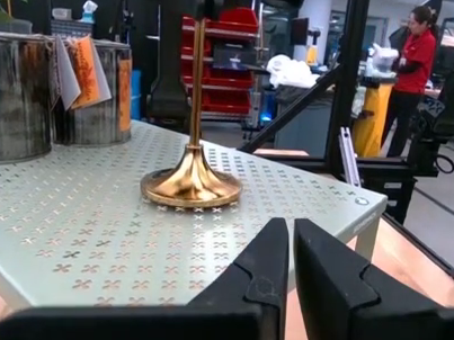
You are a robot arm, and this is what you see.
Is the candle stick holder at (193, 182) less than 20 centimeters away from the gripper tips or not? Reply YES or NO.
YES
